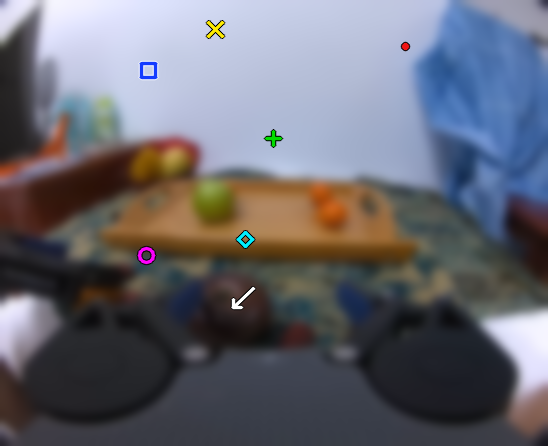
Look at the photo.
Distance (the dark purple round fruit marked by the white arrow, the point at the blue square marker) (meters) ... 0.94
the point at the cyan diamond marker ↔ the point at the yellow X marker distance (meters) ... 0.79
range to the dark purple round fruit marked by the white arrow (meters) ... 0.16
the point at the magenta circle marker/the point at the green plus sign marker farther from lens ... point at the green plus sign marker
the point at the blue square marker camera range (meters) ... 0.75
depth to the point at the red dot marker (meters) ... 0.59
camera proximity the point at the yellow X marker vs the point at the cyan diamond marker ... point at the cyan diamond marker
